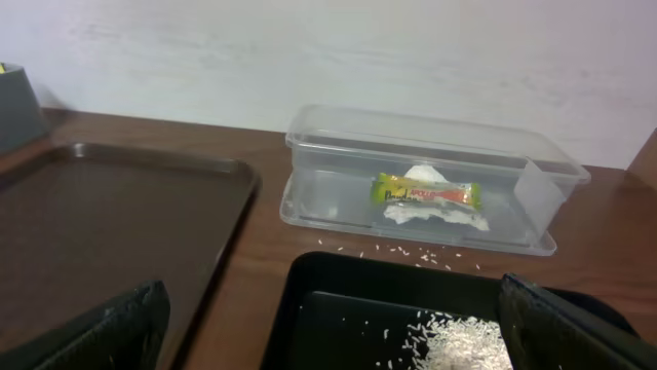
Distance, point (83, 181) to point (64, 150), in inches? Round it. Number only.
3
Judging from the image, how far is point (151, 307) from point (518, 204), in inches? Round it. Number only.
19
Depth to point (64, 150), please. Give it in inches. Round it. Number only.
18
From where the camera stands, is point (518, 204) or point (151, 307) closer?
point (151, 307)
Could you tell me how far apart point (313, 320) and point (325, 198) really are, in inches? Round it. Number only.
7
quick q: point (325, 198) under 8 in from the cam?
no
Looking at this photo, is point (83, 181) or point (189, 260) farther from where the picture was taken?
point (83, 181)
